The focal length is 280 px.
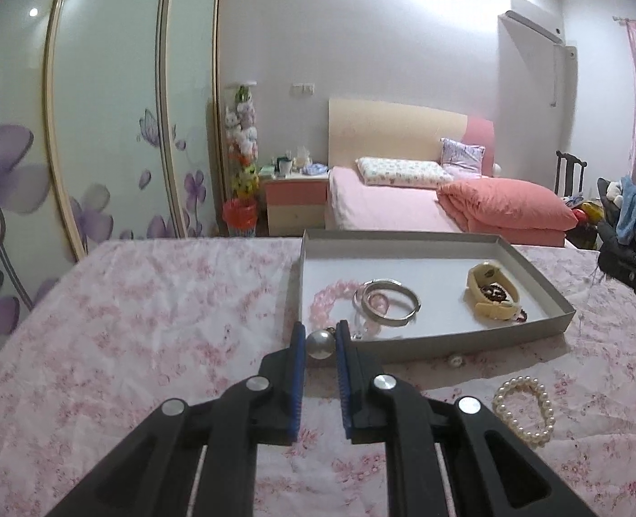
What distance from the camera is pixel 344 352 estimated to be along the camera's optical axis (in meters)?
0.094

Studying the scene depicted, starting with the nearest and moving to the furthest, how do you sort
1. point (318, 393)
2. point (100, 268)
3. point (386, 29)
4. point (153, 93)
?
1. point (318, 393)
2. point (100, 268)
3. point (153, 93)
4. point (386, 29)

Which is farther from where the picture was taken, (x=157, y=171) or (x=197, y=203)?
(x=197, y=203)

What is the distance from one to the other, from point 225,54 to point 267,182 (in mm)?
1160

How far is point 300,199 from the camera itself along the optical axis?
6.332ft

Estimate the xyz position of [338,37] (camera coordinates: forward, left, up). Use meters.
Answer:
(1.629, -0.152, 1.699)

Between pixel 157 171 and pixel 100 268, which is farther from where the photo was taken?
pixel 157 171

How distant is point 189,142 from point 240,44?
0.976 m

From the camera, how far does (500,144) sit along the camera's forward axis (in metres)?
2.011

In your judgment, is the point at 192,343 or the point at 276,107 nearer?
the point at 192,343

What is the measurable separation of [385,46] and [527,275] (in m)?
2.164

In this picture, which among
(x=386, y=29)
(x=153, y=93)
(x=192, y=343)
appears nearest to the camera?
(x=192, y=343)

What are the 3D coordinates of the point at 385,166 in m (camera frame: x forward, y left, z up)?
(1.824, -0.472, 0.645)

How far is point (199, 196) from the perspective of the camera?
5.692 ft

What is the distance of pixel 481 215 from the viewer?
106.0cm

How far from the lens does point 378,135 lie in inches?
77.50

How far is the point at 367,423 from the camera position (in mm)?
66

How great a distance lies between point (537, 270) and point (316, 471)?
1.195 feet

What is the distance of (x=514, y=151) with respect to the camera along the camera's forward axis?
79.99 inches

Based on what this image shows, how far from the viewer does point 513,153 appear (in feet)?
6.689

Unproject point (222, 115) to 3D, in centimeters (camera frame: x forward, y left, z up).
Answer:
(184.2, 73.5, 110.3)

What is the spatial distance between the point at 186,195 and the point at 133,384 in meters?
1.569

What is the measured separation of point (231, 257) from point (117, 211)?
0.892m
